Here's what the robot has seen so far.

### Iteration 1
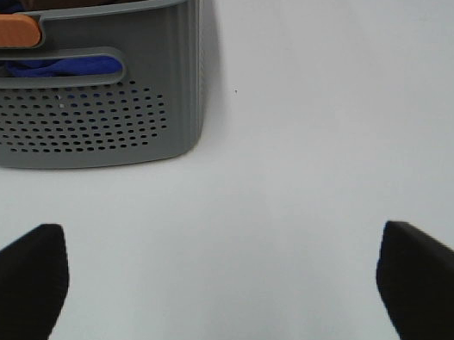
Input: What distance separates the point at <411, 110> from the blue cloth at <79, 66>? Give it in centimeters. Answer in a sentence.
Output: A string stretched from the point at <411, 110> to the blue cloth at <79, 66> would measure 37.5 cm.

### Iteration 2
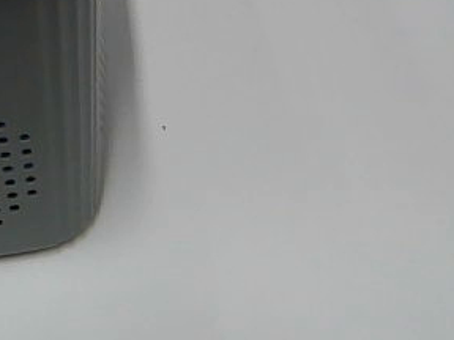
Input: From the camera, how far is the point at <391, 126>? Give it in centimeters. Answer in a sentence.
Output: The photo places the point at <391, 126> at a depth of 54.6 cm.

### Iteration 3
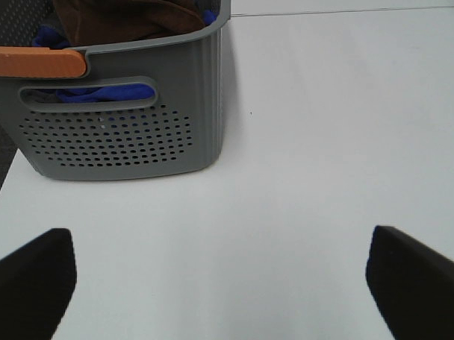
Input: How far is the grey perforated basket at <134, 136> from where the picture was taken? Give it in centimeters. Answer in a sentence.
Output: Measured from the camera, the grey perforated basket at <134, 136> is 38.5 cm away.

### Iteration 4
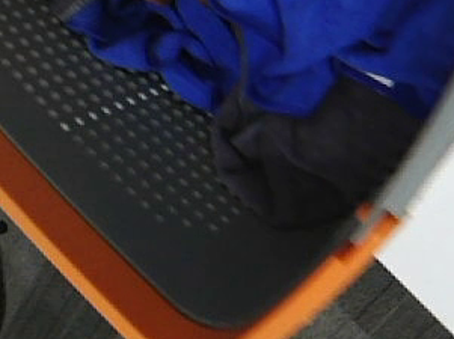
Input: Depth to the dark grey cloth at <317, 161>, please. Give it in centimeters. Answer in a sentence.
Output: The z-distance from the camera to the dark grey cloth at <317, 161> is 41.6 cm.
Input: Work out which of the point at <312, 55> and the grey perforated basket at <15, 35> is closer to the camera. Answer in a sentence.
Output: Checking the point at <312, 55> against the grey perforated basket at <15, 35>, the one with less depth is the point at <312, 55>.
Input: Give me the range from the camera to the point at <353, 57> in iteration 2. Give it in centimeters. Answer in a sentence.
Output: Relative to the camera, the point at <353, 57> in iteration 2 sits at a depth of 59.7 cm.

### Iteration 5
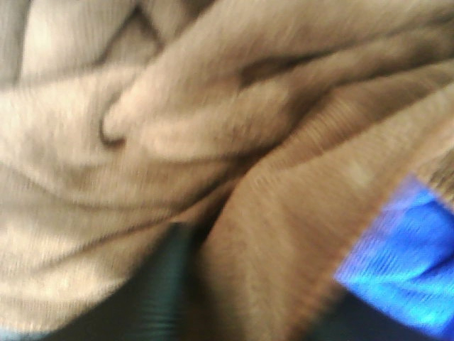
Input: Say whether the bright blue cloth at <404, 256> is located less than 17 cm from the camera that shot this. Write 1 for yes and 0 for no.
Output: 1
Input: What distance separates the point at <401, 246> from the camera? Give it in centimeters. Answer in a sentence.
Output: From where the picture was taken, the point at <401, 246> is about 12.5 cm away.
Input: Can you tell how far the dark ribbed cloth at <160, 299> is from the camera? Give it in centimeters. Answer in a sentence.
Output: The camera is separated from the dark ribbed cloth at <160, 299> by 7.3 cm.

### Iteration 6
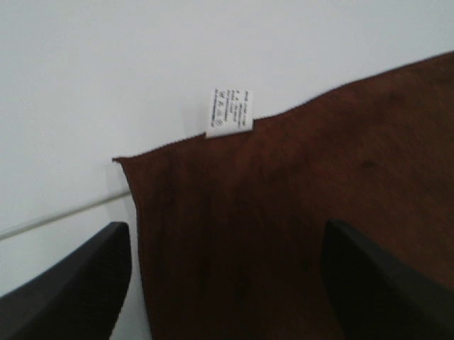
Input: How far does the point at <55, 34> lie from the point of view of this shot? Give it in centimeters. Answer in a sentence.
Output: The camera is separated from the point at <55, 34> by 28.4 cm.
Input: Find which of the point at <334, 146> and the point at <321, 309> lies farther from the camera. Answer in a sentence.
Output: Comparing the point at <321, 309> and the point at <334, 146>, the more distant object is the point at <334, 146>.
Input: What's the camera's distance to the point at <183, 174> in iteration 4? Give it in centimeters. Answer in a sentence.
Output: Relative to the camera, the point at <183, 174> in iteration 4 sits at a depth of 43.9 cm.
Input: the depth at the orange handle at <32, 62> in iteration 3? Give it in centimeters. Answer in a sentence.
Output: Along the camera's viewing axis, the orange handle at <32, 62> in iteration 3 is 29.9 cm out.
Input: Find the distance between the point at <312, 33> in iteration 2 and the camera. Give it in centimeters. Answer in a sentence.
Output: The point at <312, 33> in iteration 2 appears at a camera distance of 61.4 cm.
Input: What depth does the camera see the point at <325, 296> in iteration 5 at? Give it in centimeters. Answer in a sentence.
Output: The point at <325, 296> in iteration 5 lies at roughly 7.3 cm from the camera.
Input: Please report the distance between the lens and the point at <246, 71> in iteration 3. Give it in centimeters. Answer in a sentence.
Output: Looking through the camera, the point at <246, 71> in iteration 3 is about 58.5 cm away.
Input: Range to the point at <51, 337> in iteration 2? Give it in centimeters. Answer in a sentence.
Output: By my estimate, the point at <51, 337> in iteration 2 is 40.7 cm from the camera.
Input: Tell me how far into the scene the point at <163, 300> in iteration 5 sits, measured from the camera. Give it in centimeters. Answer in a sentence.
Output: The range from the camera to the point at <163, 300> in iteration 5 is 7.3 cm.
